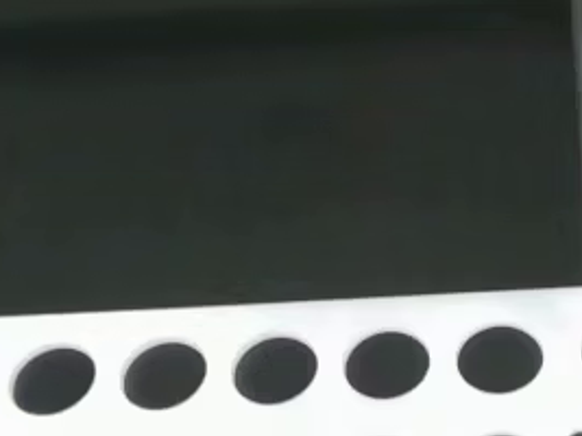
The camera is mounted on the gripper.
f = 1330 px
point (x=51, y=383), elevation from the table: 7.6 centimeters
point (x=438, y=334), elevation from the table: 8.6 centimeters
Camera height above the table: 36.4 centimeters
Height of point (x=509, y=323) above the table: 8.5 centimeters
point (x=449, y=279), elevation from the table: 0.0 centimeters
